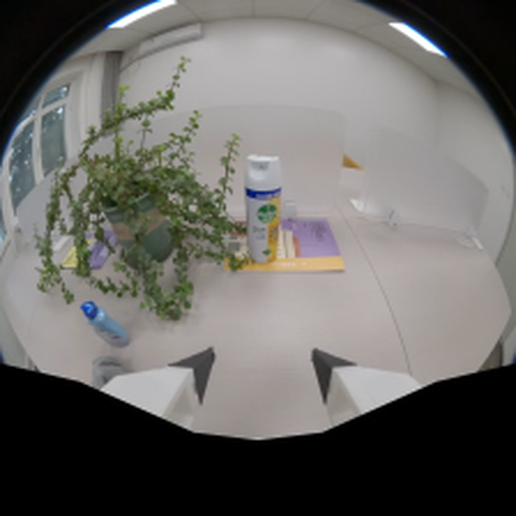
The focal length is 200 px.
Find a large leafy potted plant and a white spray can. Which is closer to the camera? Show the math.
Large leafy potted plant: at (153, 199), depth ≈ 33.9 cm
White spray can: at (263, 173), depth ≈ 29.8 cm
Depths: 29.8 < 33.9
Closer to the camera: white spray can
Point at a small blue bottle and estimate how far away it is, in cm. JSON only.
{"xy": [109, 330], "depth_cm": 24.0}
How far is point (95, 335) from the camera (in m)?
0.277
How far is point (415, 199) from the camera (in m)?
0.486
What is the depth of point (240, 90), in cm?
103.6
